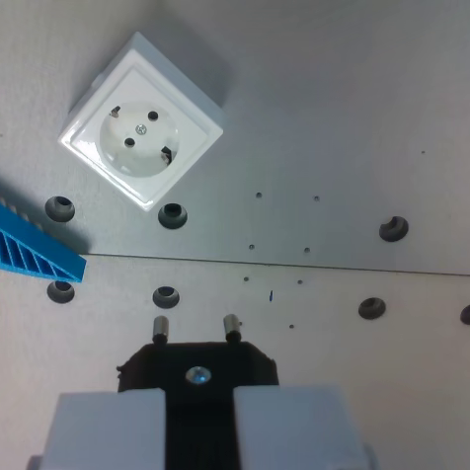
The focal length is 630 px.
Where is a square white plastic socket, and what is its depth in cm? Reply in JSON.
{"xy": [144, 123], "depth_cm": 31.6}
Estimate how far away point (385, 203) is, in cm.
38.3
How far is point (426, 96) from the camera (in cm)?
34.9
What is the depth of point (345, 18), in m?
0.326
